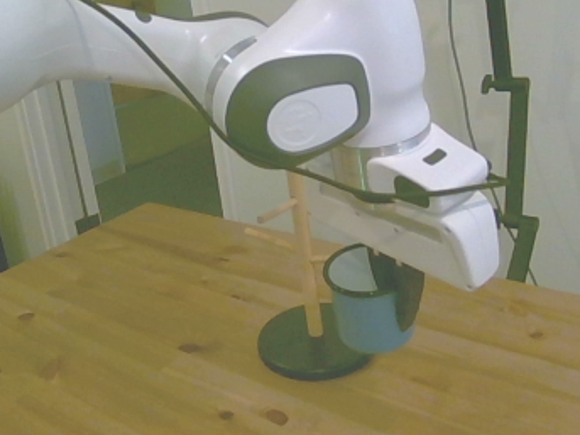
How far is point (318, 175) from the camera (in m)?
0.628
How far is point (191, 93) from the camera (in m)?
0.557
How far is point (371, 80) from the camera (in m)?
0.492
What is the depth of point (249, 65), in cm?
46.8
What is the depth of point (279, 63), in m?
0.462
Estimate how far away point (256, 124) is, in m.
0.463
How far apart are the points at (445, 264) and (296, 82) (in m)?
0.207
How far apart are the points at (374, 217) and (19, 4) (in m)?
0.347
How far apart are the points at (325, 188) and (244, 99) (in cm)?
20.3
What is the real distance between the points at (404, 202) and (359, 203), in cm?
7.5
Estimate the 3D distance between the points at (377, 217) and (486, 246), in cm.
9.9
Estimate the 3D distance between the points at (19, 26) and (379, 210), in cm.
33.9
